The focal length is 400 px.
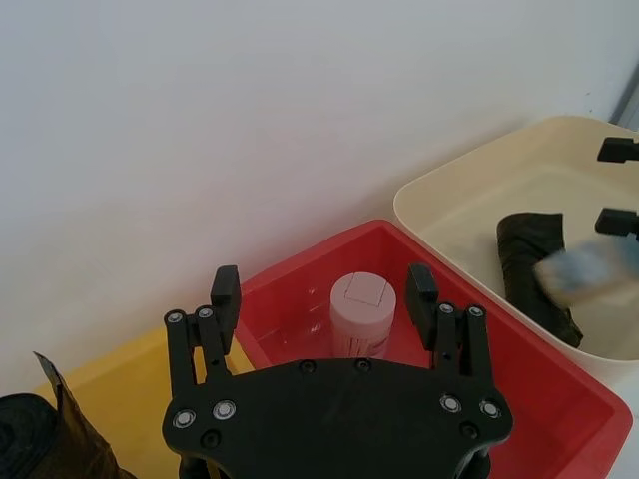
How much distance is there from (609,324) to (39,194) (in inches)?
18.99

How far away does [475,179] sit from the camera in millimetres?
487

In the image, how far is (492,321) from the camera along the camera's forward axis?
303mm

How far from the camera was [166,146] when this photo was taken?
0.275m

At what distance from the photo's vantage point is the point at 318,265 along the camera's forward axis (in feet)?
1.175

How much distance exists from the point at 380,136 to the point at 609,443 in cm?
30.1

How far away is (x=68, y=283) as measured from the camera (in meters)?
0.287

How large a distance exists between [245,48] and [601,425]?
0.336 meters

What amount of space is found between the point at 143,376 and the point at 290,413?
243 millimetres

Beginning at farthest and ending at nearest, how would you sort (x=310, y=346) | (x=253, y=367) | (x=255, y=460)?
(x=310, y=346) → (x=253, y=367) → (x=255, y=460)

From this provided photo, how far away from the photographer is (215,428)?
96 millimetres

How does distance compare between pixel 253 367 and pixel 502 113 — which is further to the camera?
pixel 502 113

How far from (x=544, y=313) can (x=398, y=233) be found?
144 mm

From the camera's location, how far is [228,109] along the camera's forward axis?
11.32 inches

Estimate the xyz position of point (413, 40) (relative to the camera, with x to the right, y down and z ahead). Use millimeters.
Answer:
(85, -184, 354)

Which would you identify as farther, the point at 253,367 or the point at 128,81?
the point at 253,367

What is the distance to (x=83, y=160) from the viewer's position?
0.249 m

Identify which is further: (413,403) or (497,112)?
(497,112)

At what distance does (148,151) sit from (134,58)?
0.059 m

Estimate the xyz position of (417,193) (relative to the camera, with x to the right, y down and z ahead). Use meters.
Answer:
(0.106, -0.056, 0.429)

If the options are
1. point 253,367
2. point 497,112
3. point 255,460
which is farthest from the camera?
point 497,112

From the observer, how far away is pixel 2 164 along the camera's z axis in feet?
0.737

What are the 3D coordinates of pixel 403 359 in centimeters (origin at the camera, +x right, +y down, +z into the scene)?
(7.5, 10.3, 35.1)
